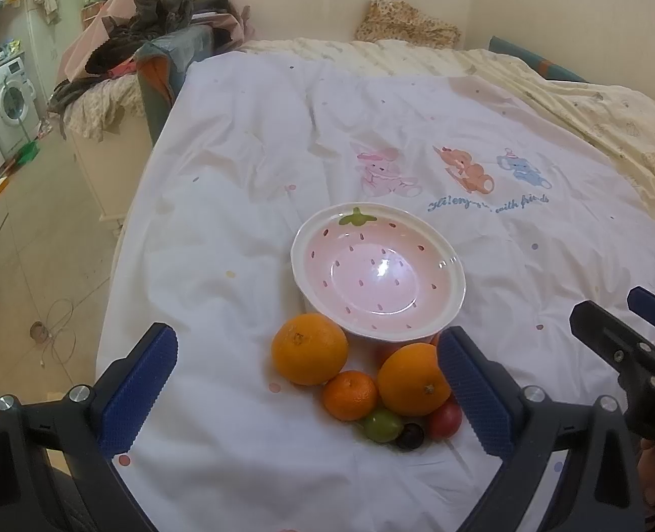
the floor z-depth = 93 cm
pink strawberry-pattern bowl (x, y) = x=453, y=268
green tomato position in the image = x=383, y=425
